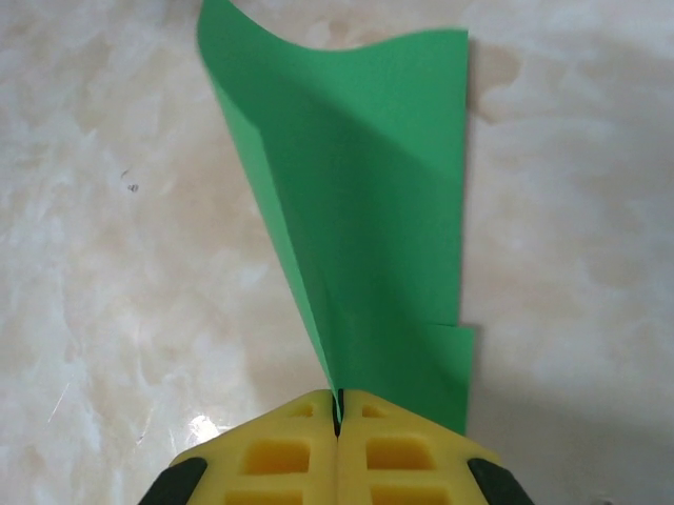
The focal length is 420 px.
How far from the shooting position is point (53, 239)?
16.9 centimetres

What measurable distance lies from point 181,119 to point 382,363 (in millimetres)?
129

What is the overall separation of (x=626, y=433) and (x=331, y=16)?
0.167 m

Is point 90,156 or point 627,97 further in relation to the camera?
point 90,156

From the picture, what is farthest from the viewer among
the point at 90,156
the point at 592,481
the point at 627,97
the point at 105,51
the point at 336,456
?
the point at 105,51

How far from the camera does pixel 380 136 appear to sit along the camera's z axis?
13.2 centimetres

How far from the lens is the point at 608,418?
3.63 inches

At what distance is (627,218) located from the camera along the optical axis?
10.5 centimetres

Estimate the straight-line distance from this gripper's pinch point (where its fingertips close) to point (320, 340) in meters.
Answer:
0.019

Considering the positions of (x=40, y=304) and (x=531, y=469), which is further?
(x=40, y=304)

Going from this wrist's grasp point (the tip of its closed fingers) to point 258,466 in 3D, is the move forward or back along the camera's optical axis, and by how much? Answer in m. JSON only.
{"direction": "back", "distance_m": 0.023}

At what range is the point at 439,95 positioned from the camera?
132mm

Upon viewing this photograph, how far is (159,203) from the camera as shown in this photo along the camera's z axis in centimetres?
15.7

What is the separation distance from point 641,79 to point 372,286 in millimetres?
97

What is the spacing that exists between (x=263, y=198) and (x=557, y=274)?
3.58 inches

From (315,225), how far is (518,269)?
59mm

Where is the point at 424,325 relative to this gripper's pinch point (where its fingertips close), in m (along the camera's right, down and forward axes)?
(0.023, -0.017, 0.017)

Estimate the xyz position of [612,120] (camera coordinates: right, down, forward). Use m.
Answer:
(0.077, -0.038, 0.115)

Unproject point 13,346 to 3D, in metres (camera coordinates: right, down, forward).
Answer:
(-0.123, 0.034, 0.155)

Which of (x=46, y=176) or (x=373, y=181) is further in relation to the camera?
(x=46, y=176)

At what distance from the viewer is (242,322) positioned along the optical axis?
5.08 inches

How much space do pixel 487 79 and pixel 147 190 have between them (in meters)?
0.130

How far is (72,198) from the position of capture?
174 mm

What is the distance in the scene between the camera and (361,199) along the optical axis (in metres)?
0.127

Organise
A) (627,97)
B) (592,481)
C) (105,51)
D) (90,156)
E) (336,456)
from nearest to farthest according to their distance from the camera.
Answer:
(336,456), (592,481), (627,97), (90,156), (105,51)

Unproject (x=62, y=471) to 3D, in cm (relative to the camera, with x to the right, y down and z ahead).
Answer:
(-8.7, 6.8, 13.0)

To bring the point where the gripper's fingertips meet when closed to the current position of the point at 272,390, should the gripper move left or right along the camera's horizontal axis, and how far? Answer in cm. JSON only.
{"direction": "left", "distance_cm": 1.9}
